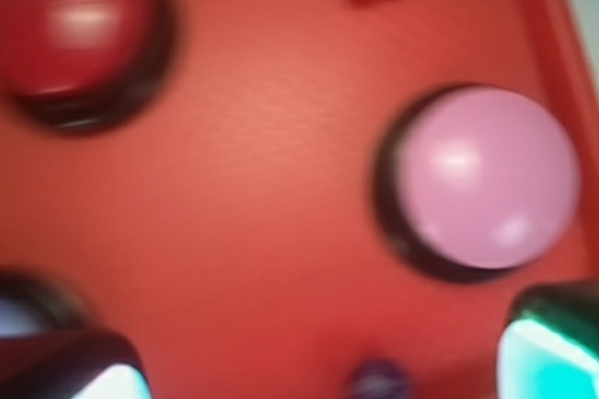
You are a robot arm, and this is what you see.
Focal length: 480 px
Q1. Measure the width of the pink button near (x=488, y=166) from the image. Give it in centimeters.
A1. 7.8 centimeters.

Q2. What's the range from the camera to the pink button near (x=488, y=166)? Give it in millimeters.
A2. 192 millimeters.

